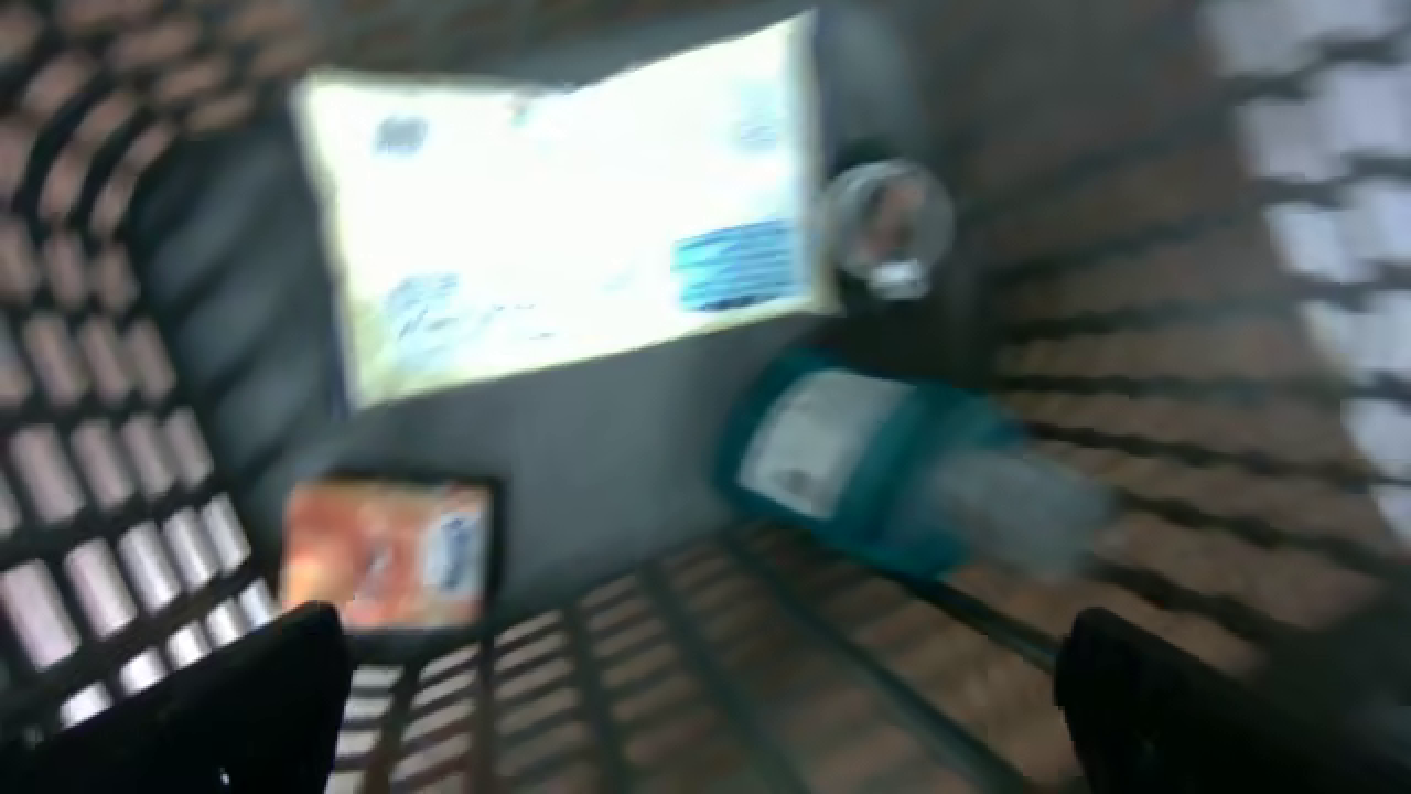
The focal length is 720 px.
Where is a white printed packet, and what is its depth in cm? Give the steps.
Pixel: (565, 228)
Edges: (328, 242), (813, 150)
Size in the image = sqrt((813 - 328)^2 + (242 - 150)^2) = 494 px
Actual size ≈ 21.8 cm
Depth = focal length * actual size / size in the image = 720 * 21.8 / 494 = 31.8 cm
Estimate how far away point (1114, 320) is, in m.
0.297
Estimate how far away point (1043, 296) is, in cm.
32.9
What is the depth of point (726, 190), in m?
0.327
